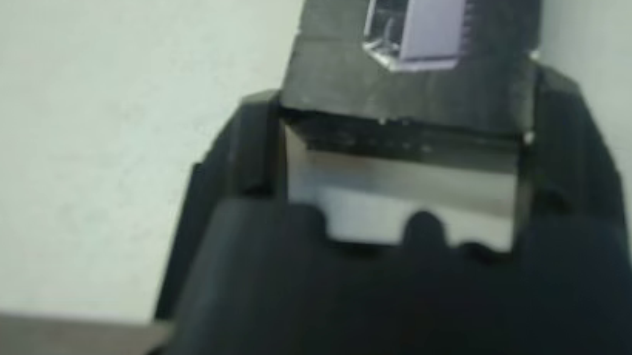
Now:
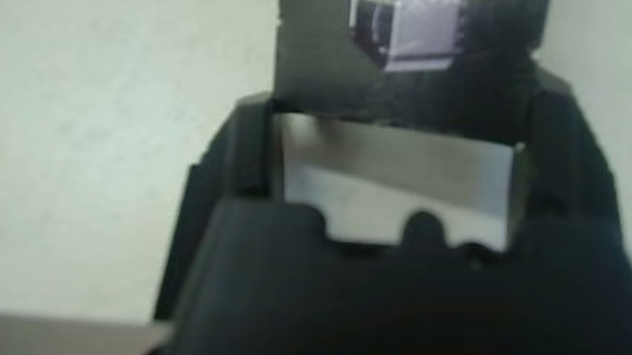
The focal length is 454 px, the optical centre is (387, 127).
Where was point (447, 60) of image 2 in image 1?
moved
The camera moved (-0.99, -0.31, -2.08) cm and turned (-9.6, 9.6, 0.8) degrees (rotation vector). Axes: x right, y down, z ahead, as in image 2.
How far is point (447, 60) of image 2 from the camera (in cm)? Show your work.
Same point in image 1: it moved, so can't triangulate
Depth ≈ 9.8 cm
